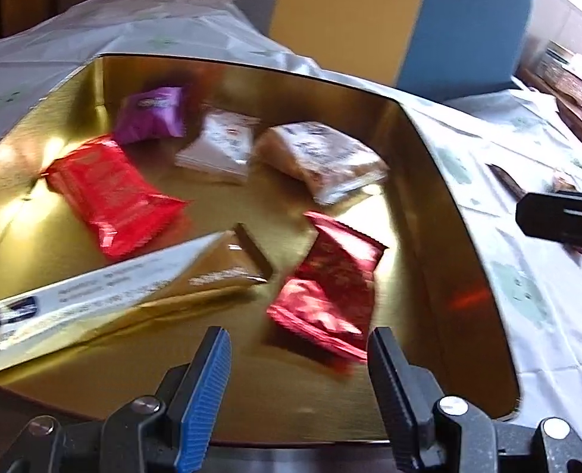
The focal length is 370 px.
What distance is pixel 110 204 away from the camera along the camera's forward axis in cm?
20.0

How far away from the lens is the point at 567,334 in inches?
9.05

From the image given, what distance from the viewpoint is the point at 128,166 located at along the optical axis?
0.226m

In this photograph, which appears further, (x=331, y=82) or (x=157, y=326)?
(x=331, y=82)

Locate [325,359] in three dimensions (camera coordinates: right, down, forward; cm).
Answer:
(1.7, 6.2, 17.7)

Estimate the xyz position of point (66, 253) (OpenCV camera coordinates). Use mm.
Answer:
(-129, 10, 182)

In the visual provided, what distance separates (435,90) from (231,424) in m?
1.046

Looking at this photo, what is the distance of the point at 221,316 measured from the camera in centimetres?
18.1

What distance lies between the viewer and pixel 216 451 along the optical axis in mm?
135

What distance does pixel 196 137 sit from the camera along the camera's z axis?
0.275m

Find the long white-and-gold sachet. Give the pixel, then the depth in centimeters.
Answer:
(116, 293), 16.2 centimeters

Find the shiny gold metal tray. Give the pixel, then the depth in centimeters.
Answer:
[424,238], 23.7 centimeters

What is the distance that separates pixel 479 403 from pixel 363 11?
0.972 meters

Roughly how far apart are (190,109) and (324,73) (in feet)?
0.727

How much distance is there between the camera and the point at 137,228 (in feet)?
0.643

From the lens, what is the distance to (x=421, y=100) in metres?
0.472

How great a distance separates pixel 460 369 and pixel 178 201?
0.623 ft

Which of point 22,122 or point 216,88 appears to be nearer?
point 22,122

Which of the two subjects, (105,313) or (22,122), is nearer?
(105,313)
